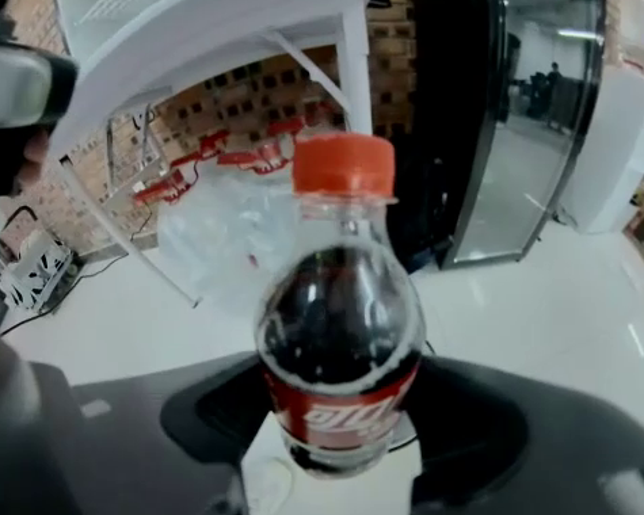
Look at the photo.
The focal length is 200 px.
Q1. What's the camera depth reading for the cola bottle at <338, 325>? No need to be exact. Tell me briefly.
A1. Estimated at 53 mm.

Q2. Taking the point at <254, 359> as the reference, how far behind it is the point at <166, 365> in depth? No need to be exact. Tell me briefly.
A2. It's 583 mm deeper.

Q3. Is the point at <183, 164> or the point at <248, 141> the nearer one? Tell me briefly.
A3. The point at <183, 164> is nearer the lens.

Q4. Compute the norm of the vector from the cola bottle at <338, 325> to the point at <505, 232>. No need to be exact. Tell me briefly.
A4. It's about 733 mm.

Q5. Find the depth of the point at <288, 245>. No need to be exact. Tell me briefly.
A5. I'd estimate 424 mm.

Q6. farther from camera: the point at <505, 232> or the point at <265, 153>? Tell me briefly.
A6. The point at <505, 232> is more distant.

Q7. I'd like to know the distance between the point at <183, 164> and the point at <288, 245>. No need to be exact. Tell me briefly.
A7. The distance is about 377 mm.

